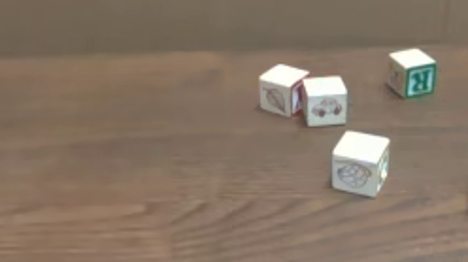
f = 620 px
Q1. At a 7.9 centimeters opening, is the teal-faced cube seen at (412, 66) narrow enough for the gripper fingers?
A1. yes

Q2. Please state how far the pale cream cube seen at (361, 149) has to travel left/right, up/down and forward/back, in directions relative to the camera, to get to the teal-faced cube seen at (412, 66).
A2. right by 5.4 centimeters / up by 6.5 centimeters / forward by 10.9 centimeters

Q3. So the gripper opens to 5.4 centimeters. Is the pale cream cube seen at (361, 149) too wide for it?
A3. no

